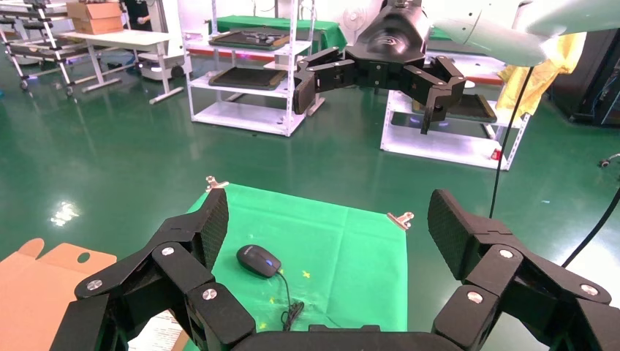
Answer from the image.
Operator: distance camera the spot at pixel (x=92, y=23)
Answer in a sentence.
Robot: By my estimate, the spot at pixel (x=92, y=23) is 288 centimeters from the camera.
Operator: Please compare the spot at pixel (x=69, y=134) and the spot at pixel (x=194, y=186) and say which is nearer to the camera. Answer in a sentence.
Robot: Between the spot at pixel (x=69, y=134) and the spot at pixel (x=194, y=186), the one that comes first in depth is the spot at pixel (x=194, y=186).
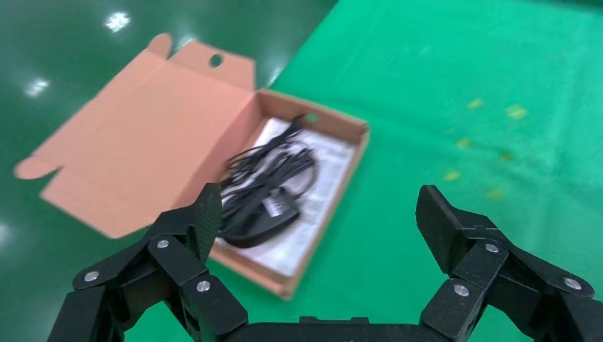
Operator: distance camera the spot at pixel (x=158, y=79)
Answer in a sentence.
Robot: By my estimate, the spot at pixel (x=158, y=79) is 48 centimeters from the camera.
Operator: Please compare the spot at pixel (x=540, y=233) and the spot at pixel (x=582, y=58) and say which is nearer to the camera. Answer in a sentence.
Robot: Between the spot at pixel (x=540, y=233) and the spot at pixel (x=582, y=58), the one that comes first in depth is the spot at pixel (x=540, y=233).
